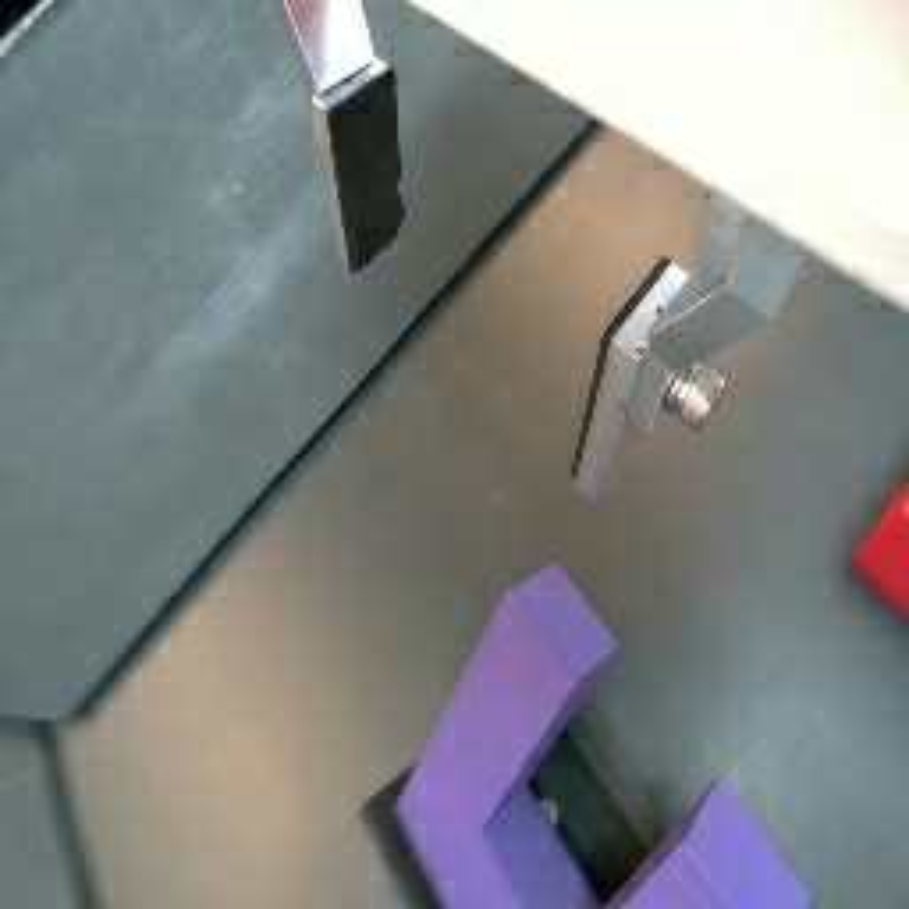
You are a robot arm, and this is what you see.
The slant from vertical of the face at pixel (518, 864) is 37 deg.
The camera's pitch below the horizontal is 62 deg.
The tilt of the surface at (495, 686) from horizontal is 40 deg.
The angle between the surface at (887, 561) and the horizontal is 87 deg.
